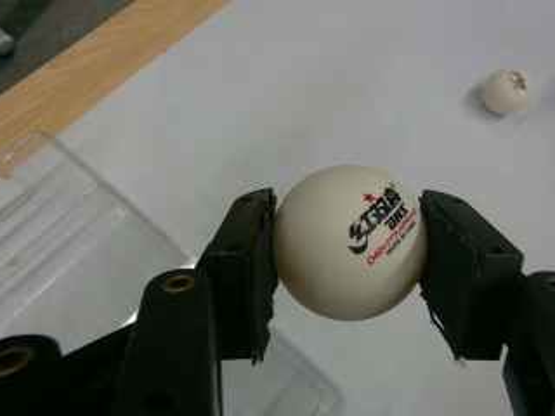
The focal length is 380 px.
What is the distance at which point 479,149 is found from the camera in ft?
1.06

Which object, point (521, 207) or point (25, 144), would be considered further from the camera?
point (25, 144)

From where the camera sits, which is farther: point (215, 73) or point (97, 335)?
point (215, 73)

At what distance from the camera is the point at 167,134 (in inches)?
13.46

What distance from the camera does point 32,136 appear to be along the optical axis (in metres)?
0.36

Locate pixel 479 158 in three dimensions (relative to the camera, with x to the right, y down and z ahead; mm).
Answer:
(180, -44, 320)

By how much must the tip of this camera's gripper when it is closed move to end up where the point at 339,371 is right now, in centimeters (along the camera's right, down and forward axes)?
(2.4, 10.9, 15.2)

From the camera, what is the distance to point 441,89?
349 millimetres

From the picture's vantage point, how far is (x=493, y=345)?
0.233ft

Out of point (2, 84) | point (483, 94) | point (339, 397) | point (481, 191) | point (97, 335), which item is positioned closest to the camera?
point (339, 397)

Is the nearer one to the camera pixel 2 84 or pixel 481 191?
pixel 481 191

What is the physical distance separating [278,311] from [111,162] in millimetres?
190

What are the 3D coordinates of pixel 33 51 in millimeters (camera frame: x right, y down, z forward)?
(-743, -482, 1222)

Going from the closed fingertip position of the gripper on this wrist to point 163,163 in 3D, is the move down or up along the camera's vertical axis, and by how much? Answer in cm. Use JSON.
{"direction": "up", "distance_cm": 4.5}

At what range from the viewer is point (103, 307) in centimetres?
28.9

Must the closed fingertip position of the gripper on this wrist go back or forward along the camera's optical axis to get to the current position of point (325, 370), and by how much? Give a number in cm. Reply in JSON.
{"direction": "forward", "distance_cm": 15.3}

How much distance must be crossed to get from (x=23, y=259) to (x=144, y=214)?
0.310ft

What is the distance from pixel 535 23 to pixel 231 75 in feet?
1.06

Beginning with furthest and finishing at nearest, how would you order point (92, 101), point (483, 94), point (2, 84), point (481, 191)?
point (2, 84), point (92, 101), point (483, 94), point (481, 191)

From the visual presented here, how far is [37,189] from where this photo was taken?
327mm

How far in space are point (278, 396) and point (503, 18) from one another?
0.43 metres

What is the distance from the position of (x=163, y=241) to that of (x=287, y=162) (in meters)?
0.12

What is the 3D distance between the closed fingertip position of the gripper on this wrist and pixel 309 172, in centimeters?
21.4

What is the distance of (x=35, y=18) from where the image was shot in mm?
1268

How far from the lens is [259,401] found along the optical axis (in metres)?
0.26

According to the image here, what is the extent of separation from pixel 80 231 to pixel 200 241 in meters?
0.10

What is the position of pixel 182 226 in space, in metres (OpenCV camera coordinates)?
(-0.075, 0.015, 0.309)
